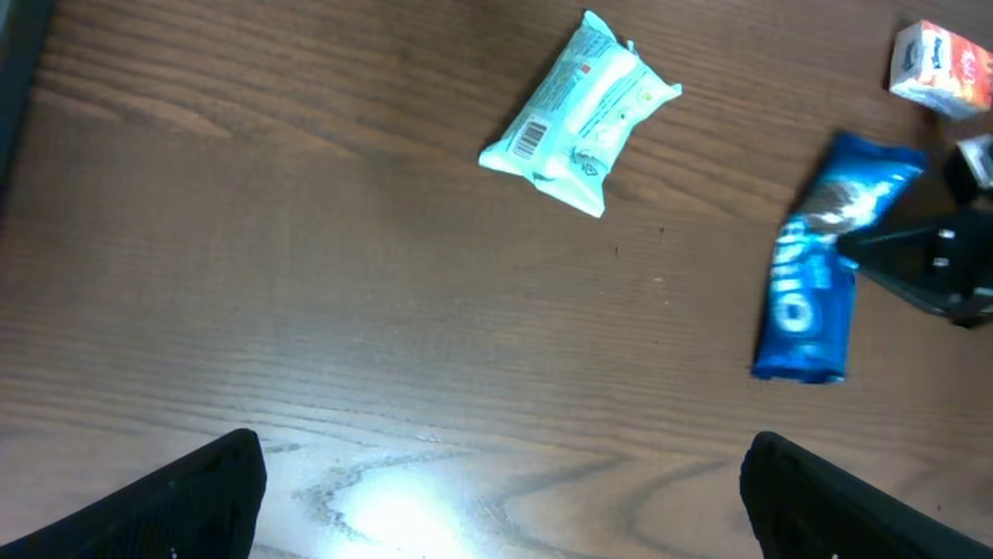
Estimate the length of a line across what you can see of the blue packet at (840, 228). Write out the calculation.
True size ~ 19.6 cm
Endpoints: (783, 378), (873, 145)
Apparent size = sqrt((873 - 783)**2 + (378 - 145)**2) = 250 px
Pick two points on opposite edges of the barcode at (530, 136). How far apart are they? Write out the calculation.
True size ~ 2.2 cm
Endpoints: (521, 155), (538, 122)
Apparent size = sqrt((538 - 521)**2 + (155 - 122)**2) = 37 px
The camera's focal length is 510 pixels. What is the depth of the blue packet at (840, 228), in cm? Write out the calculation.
Distance = focal length * true size / apparent size = 510 * 19.6 / 250 = 40.0 cm
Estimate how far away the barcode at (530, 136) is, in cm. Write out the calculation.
Distance = focal length * true size / apparent size = 510 * 2.2 / 37 = 30.3 cm
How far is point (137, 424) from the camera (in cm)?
29.1
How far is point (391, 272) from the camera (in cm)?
32.3
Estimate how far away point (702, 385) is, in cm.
36.9
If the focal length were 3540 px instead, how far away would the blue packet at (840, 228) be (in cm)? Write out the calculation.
Distance = focal length * true size / apparent size = 3540 * 19.6 / 250 = 277.5 cm
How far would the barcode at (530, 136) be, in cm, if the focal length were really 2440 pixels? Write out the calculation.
Distance = focal length * true size / apparent size = 2440 * 2.2 / 37 = 145.1 cm
